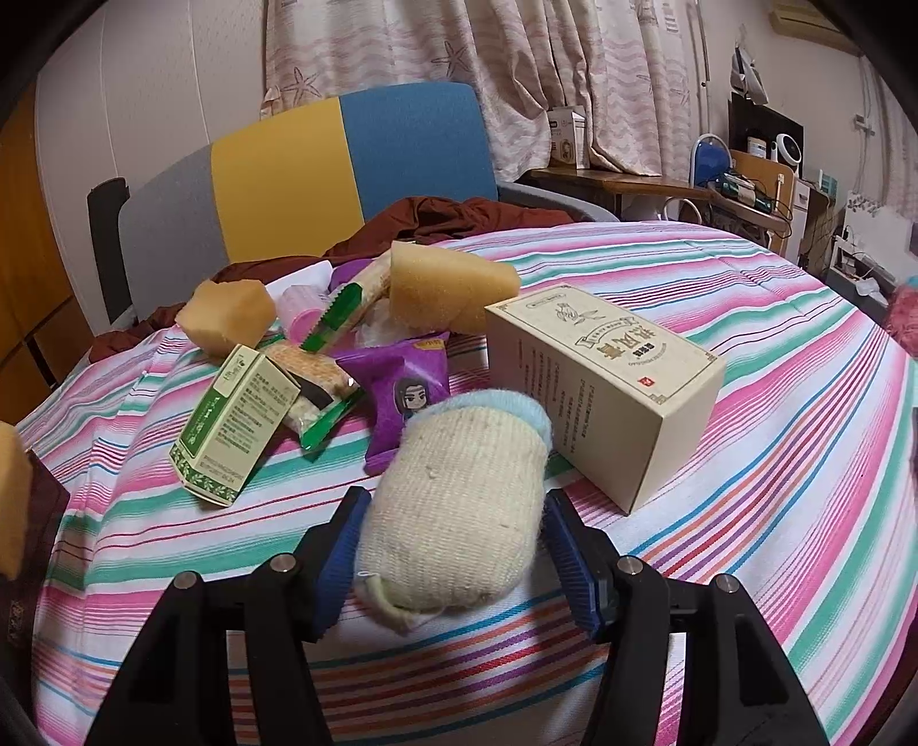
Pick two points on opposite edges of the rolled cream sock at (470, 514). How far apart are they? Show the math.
Physical size ≈ 4.9 cm
Edge pixels: (372, 497), (539, 527)
Apparent size = √((539 - 372)² + (527 - 497)²) = 170 px
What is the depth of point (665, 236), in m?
0.39
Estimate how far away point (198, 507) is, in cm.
14.0
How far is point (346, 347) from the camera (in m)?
0.20
